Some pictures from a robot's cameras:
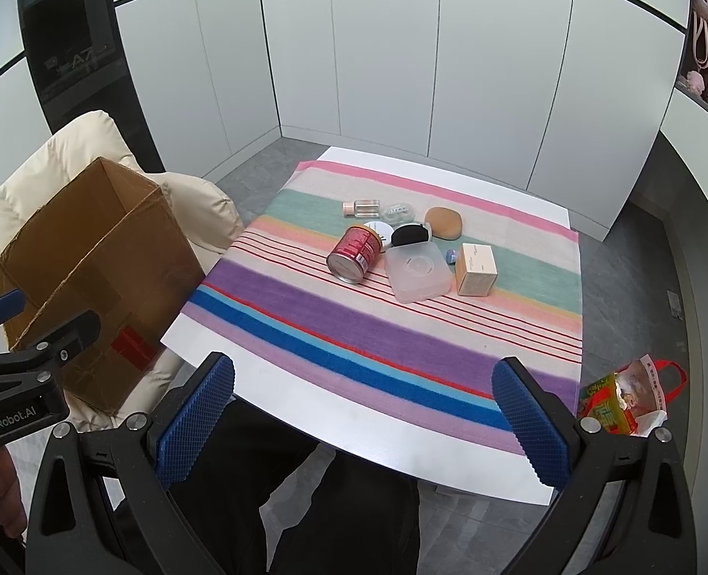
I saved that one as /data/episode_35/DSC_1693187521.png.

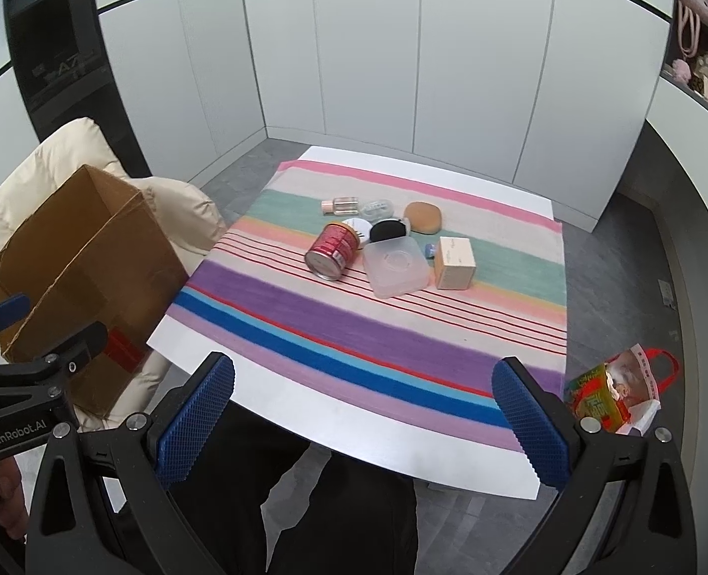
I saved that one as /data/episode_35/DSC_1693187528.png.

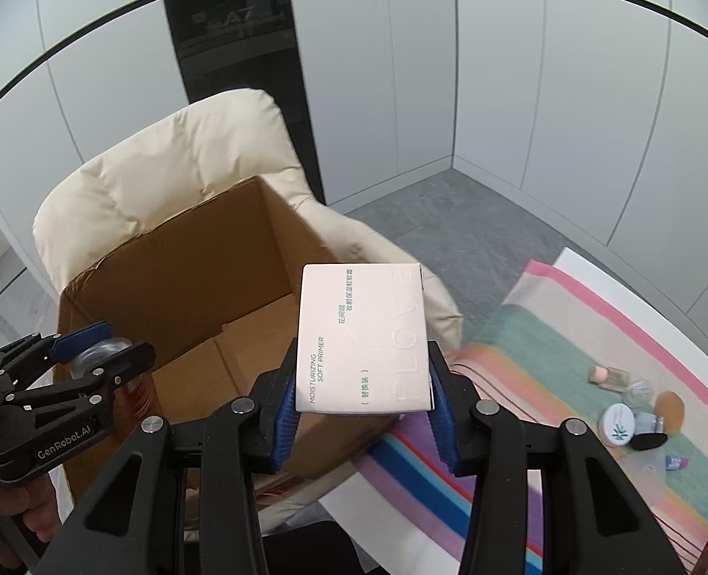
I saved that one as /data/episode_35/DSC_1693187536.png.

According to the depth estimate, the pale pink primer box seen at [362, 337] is 10 cm from the camera.
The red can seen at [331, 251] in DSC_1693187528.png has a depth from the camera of 40 cm.
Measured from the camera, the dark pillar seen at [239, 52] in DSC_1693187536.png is 67 cm away.
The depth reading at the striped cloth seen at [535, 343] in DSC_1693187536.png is 35 cm.
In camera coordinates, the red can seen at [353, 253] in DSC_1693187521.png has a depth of 39 cm.
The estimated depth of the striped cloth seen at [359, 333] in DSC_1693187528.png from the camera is 38 cm.
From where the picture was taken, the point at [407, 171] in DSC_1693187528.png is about 58 cm away.
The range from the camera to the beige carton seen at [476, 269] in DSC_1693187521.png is 37 cm.
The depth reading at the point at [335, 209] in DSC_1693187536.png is 128 cm.
